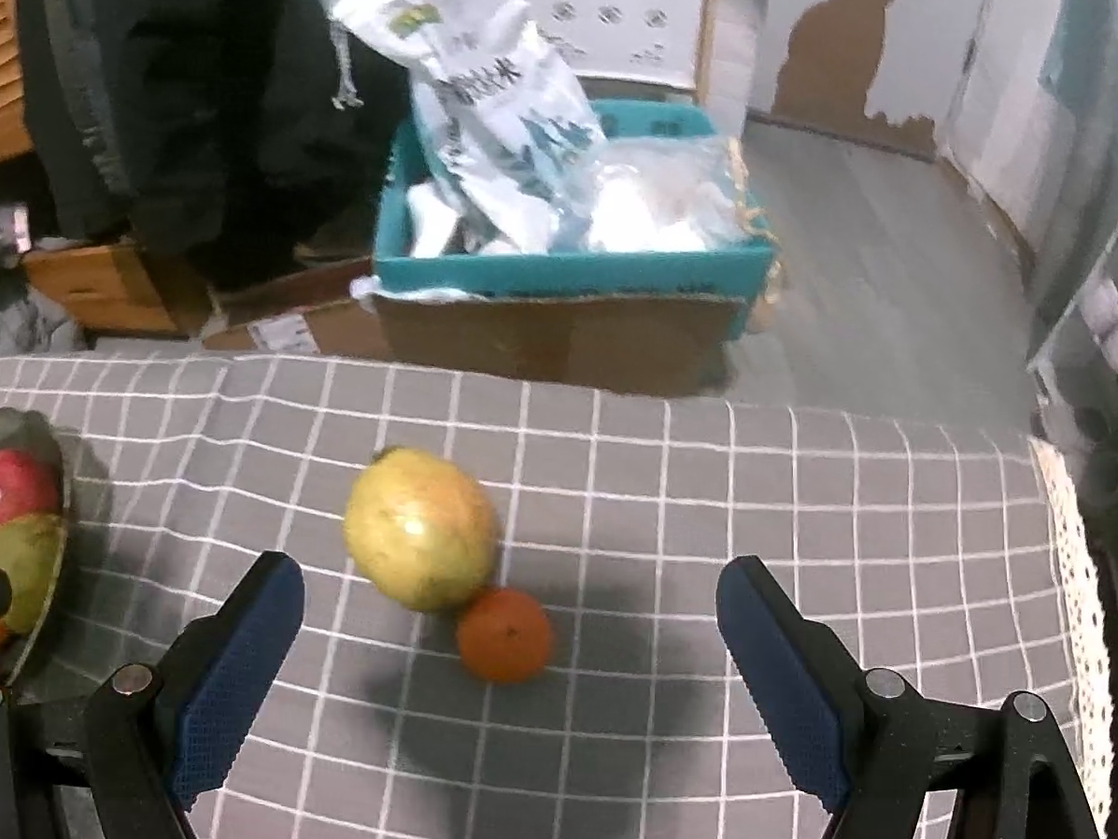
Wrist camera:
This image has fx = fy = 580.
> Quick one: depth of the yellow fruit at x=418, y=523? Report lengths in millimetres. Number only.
243
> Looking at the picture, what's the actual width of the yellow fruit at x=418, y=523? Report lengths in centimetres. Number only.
7.7
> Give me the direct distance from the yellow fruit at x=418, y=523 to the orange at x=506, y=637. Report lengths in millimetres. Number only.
63
